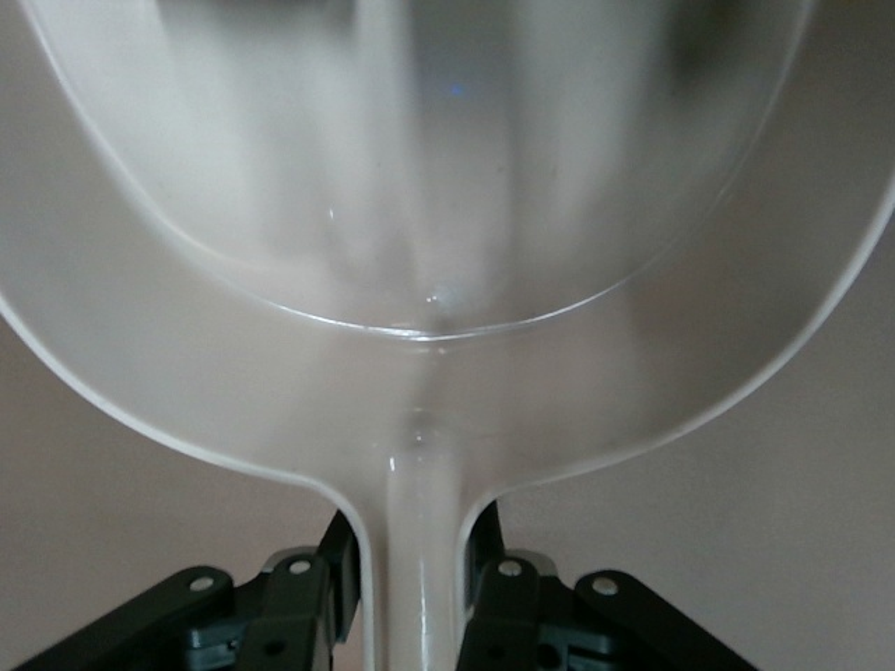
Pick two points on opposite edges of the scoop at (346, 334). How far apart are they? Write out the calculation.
Physical size ~ 17.3 cm
Edges: (20, 334), (808, 334)
Apparent size = 808 - 20 = 788 px
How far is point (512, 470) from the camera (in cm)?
13.5
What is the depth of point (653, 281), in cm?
16.0
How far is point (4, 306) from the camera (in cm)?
11.3
